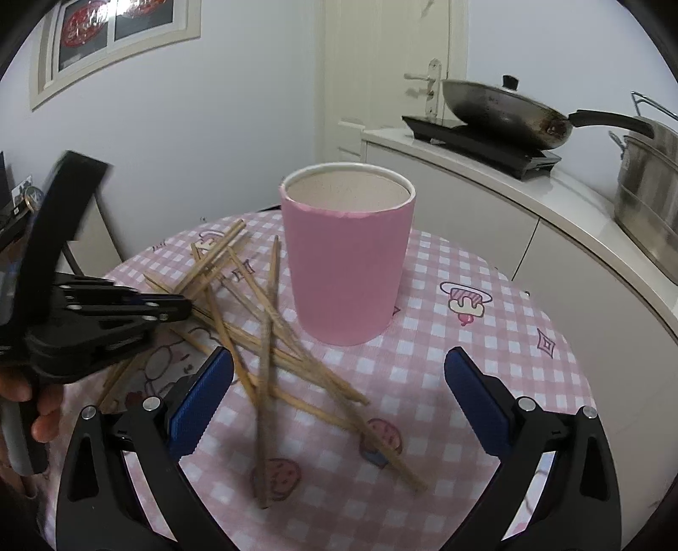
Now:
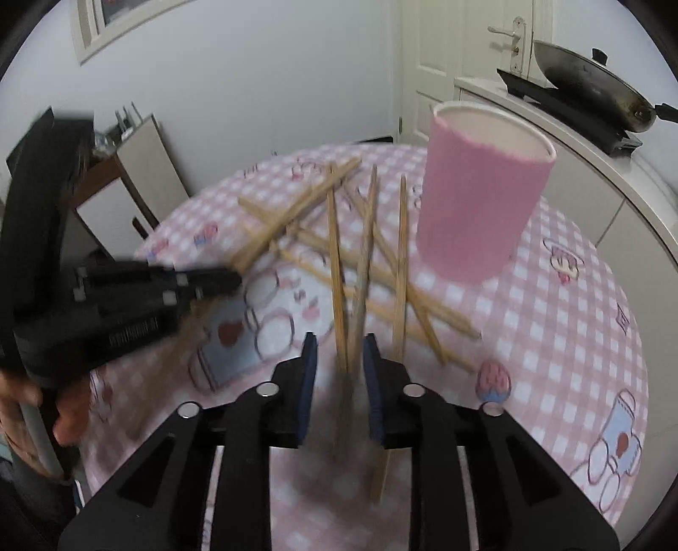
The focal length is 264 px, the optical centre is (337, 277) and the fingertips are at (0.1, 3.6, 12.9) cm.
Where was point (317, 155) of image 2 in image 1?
[217, 228]
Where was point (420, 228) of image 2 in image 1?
[294, 295]
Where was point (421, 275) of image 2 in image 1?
[299, 342]
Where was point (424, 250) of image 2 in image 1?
[300, 317]
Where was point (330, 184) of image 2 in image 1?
[210, 258]
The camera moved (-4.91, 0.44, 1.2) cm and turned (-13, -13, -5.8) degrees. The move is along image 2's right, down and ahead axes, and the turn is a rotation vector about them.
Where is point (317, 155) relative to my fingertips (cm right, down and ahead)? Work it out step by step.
In image 1: (217, 228)
Lens distortion: too large to triangulate
Depth by eye ≈ 31.4 cm
Right of the camera ≈ -2.6 cm
Down from the camera ≈ -15.7 cm
Offset = (right, down, depth) - fingertips = (-2.6, -15.7, 31.4) - (0.1, 3.6, 12.9) = (-2.7, -19.3, 18.5) cm
Would the fingertips close on that exact spot? no
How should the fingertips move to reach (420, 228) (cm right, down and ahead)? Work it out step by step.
In image 1: (294, 295)
Lens distortion: too large to triangulate
Depth by eye ≈ 19.4 cm
Right of the camera ≈ 6.4 cm
Down from the camera ≈ -3.8 cm
Offset = (right, down, depth) - fingertips = (6.4, -3.8, 19.4) - (0.1, 3.6, 12.9) = (6.3, -7.4, 6.5) cm
Would the fingertips close on that exact spot? no
